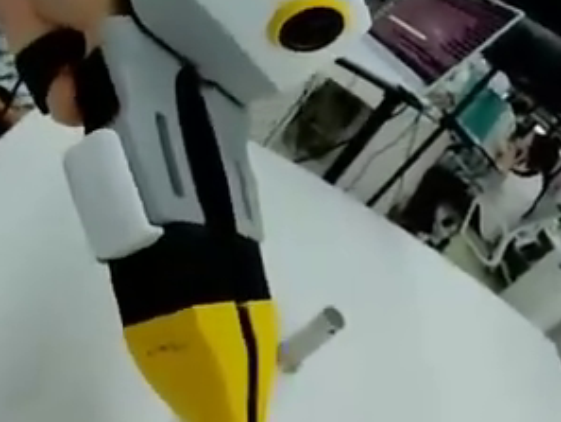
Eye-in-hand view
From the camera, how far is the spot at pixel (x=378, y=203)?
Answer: 2.20 m
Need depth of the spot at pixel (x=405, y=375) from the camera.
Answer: 0.37 m
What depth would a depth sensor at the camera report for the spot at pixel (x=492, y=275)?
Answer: 3.26 m
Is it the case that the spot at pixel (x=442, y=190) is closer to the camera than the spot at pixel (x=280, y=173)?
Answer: no
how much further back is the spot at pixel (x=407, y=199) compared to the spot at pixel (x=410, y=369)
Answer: 1.93 m
